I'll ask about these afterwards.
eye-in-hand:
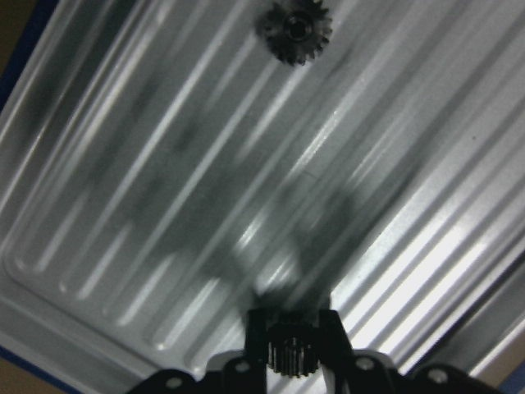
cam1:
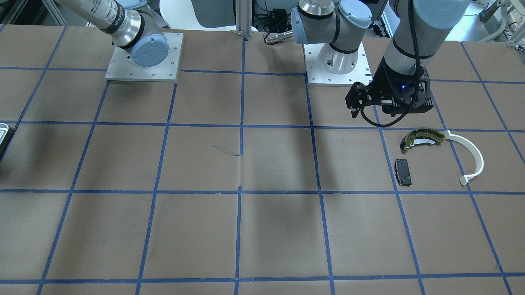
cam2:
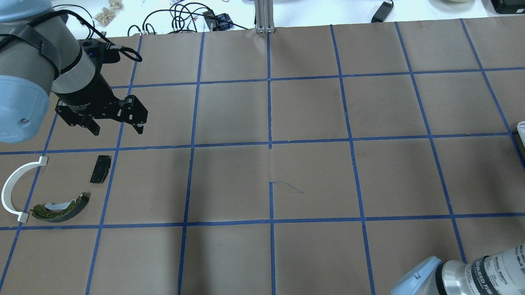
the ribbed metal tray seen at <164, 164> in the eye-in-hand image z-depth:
14 cm
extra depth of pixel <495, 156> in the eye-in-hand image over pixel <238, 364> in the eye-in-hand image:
3 cm
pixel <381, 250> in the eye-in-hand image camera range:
15 cm
